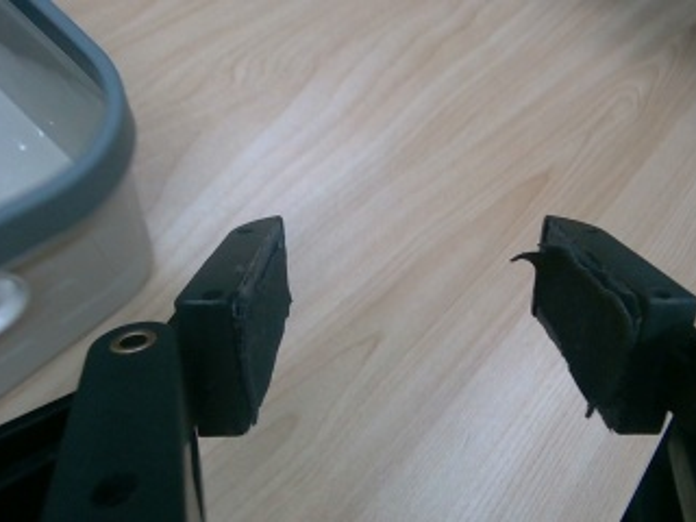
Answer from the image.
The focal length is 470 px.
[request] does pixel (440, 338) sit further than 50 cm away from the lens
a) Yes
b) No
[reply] b)
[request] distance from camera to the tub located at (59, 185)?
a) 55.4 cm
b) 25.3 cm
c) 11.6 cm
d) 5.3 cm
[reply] c)
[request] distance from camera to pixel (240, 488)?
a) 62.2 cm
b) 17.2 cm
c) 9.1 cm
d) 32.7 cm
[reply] b)
